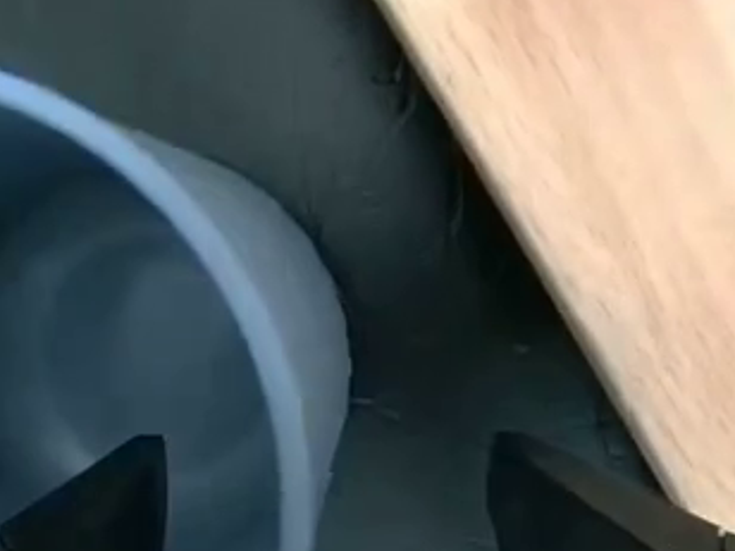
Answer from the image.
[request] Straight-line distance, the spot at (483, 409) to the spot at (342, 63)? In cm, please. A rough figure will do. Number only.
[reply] 8
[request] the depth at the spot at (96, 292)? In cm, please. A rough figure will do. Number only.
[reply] 16
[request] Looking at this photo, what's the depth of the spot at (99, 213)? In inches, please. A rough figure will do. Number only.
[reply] 6
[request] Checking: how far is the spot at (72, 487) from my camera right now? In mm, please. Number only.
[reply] 79
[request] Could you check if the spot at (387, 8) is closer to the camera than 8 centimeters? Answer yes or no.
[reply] No
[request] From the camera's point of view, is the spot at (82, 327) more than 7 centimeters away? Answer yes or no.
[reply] Yes
